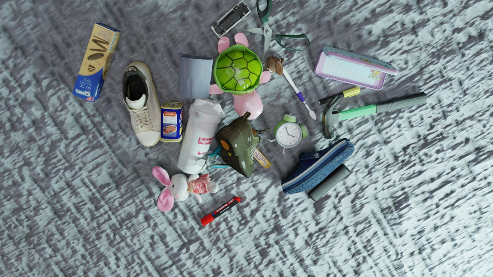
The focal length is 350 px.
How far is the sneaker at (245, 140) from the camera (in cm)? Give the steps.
Edges: (269, 127), (238, 172)
Physical size across the view: about 15.6 cm
Apparent size = sqrt((269 - 238)^2 + (172 - 127)^2) = 55 px
Depth = focal length * physical size / apparent size = 350 * 15.6 / 55 = 99.3 cm
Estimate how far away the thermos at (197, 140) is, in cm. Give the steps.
Edges: (209, 98), (192, 174)
Physical size across the view: about 22.3 cm
Apparent size = sqrt((209 - 192)^2 + (174 - 98)^2) = 78 px
Depth = focal length * physical size / apparent size = 350 * 22.3 / 78 = 100.1 cm
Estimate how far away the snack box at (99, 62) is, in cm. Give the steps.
Edges: (108, 26), (83, 99)
Physical size across the view: about 20.8 cm
Apparent size = sqrt((108 - 83)^2 + (99 - 26)^2) = 77 px
Depth = focal length * physical size / apparent size = 350 * 20.8 / 77 = 94.5 cm
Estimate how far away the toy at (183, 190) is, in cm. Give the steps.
Edges: (159, 181), (218, 182)
Physical size across the view: about 17.6 cm
Apparent size = sqrt((218 - 159)^2 + (182 - 181)^2) = 59 px
Depth = focal length * physical size / apparent size = 350 * 17.6 / 59 = 104.4 cm
